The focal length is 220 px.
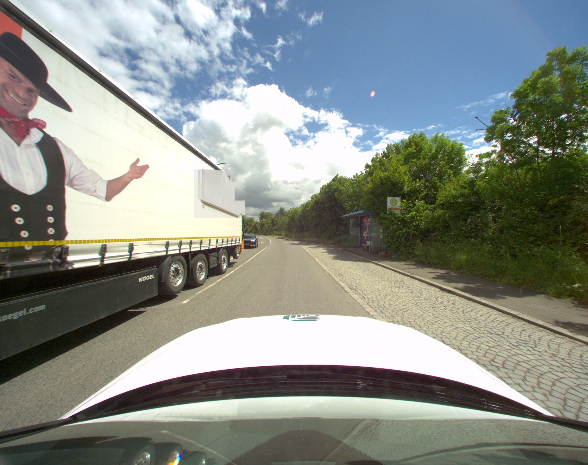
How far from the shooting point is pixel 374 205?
45.2ft

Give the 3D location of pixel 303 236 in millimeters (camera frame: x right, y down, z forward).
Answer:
(1055, 928, 42332)

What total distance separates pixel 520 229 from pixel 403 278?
4.44m

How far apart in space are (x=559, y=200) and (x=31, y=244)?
1224cm

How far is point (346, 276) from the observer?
7.61 m

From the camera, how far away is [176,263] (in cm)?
535

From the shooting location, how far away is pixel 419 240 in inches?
453

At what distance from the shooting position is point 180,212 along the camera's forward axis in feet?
17.8

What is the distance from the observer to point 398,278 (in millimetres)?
7310

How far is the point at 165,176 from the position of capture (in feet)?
15.9

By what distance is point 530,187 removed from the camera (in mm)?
8532

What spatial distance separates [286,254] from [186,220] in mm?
9931

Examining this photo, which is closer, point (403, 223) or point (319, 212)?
point (403, 223)

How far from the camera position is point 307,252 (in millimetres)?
16258

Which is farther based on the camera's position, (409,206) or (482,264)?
(409,206)

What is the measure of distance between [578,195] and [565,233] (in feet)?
4.27

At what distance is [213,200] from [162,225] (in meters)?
2.88

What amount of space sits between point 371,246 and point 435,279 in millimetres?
7848

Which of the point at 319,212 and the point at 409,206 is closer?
the point at 409,206

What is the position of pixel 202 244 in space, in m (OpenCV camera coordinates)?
(-2.87, 0.38, 6.58)

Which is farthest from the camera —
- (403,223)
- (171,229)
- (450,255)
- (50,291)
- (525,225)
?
(403,223)

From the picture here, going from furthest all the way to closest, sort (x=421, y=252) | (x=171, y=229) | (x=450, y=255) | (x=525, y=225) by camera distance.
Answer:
1. (x=421, y=252)
2. (x=450, y=255)
3. (x=525, y=225)
4. (x=171, y=229)

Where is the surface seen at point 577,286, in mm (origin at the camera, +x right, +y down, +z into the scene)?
(6016, 1181, 4733)
